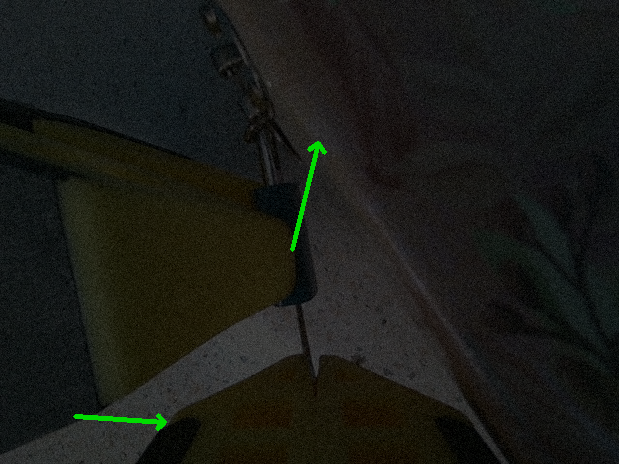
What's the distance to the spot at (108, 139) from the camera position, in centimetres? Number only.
9.6
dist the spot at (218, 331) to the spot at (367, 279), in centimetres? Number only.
10.6
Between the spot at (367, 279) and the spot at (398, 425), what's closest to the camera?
spot at (398, 425)
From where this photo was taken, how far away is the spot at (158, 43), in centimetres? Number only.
21.4
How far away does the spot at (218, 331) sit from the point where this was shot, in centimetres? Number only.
6.5
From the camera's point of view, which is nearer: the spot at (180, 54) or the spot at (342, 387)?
spot at (342, 387)
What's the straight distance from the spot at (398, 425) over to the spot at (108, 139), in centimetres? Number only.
9.3
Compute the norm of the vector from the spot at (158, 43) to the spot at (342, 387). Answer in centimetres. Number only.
21.8
